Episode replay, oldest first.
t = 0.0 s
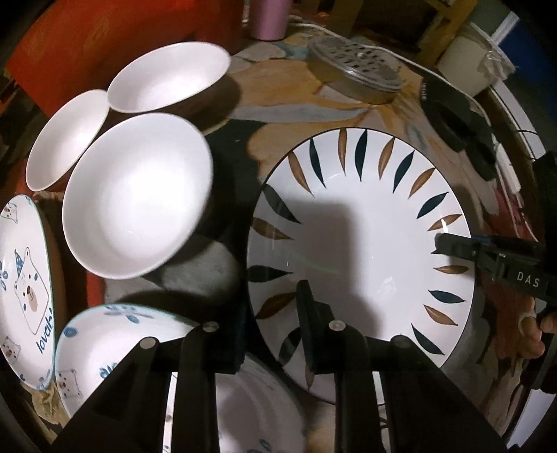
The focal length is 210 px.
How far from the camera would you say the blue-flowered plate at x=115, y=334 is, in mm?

approx. 101 mm

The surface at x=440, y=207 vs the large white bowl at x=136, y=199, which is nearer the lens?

the large white bowl at x=136, y=199

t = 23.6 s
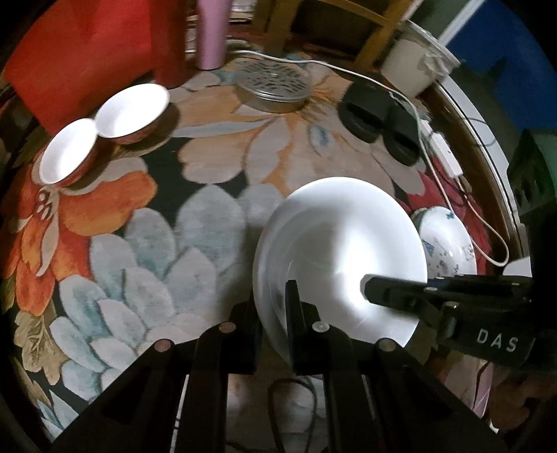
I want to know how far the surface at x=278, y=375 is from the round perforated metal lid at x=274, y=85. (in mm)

approx. 410 mm

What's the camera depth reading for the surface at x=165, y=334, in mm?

approx. 188 mm

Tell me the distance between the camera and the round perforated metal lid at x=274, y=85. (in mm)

approx. 290 mm

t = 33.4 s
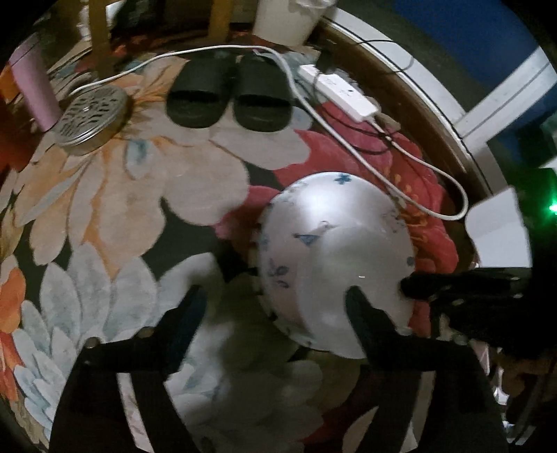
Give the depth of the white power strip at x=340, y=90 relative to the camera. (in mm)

approx. 358 mm

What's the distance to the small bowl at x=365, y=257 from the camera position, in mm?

approx. 173 mm

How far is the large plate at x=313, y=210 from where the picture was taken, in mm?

approx. 235 mm

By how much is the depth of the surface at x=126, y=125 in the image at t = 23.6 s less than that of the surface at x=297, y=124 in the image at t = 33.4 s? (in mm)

92 mm

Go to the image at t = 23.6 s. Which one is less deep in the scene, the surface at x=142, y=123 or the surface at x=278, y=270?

the surface at x=278, y=270

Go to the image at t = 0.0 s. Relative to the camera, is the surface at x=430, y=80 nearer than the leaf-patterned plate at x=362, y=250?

no

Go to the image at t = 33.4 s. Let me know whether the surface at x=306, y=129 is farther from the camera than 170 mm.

yes

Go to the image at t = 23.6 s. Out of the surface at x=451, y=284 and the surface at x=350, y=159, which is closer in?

the surface at x=451, y=284

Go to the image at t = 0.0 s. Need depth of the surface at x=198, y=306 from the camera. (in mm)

approx. 133 mm

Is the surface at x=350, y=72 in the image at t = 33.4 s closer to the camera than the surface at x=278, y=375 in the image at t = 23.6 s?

no

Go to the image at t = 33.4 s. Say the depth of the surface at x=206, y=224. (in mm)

approx. 231 mm

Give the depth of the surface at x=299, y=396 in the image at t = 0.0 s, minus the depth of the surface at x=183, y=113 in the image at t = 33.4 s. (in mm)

-119 mm

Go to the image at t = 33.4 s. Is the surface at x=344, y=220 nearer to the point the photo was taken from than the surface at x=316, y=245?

no

